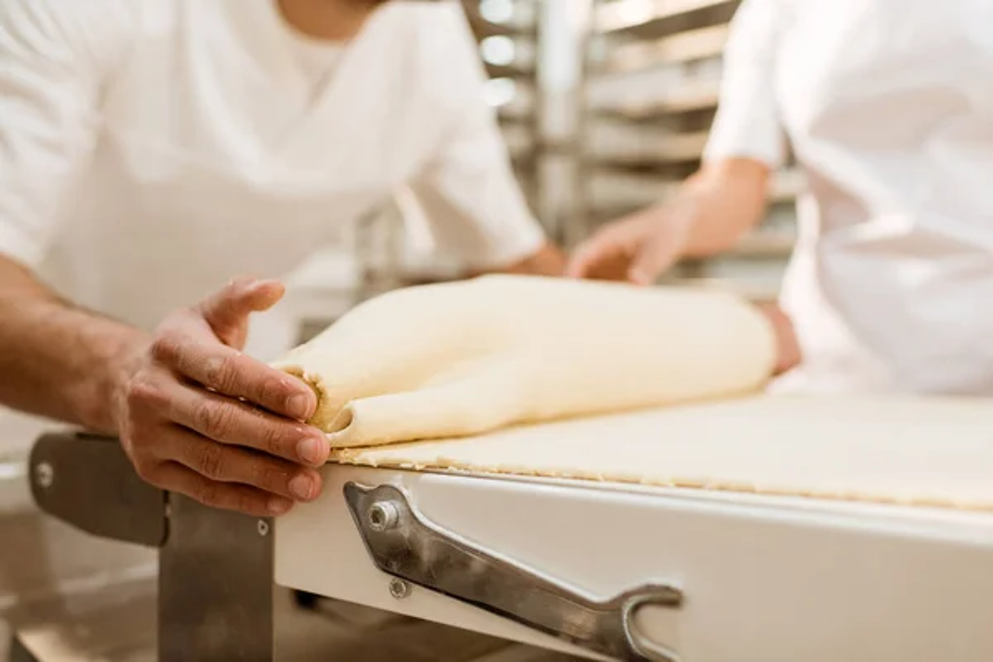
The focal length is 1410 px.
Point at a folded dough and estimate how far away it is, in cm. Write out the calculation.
Pixel: (523, 356)
Opposite edges: (280, 366), (772, 336)
Size in pixels = √((772 - 280)² + (366 - 336)²) = 493 px
True size ≈ 32.0 cm
Depth = focal length × true size / size in pixels = 1410 × 32.0 / 493 = 91.5 cm
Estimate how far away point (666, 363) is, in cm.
104.9
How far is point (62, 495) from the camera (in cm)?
95.3
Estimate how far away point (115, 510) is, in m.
0.903
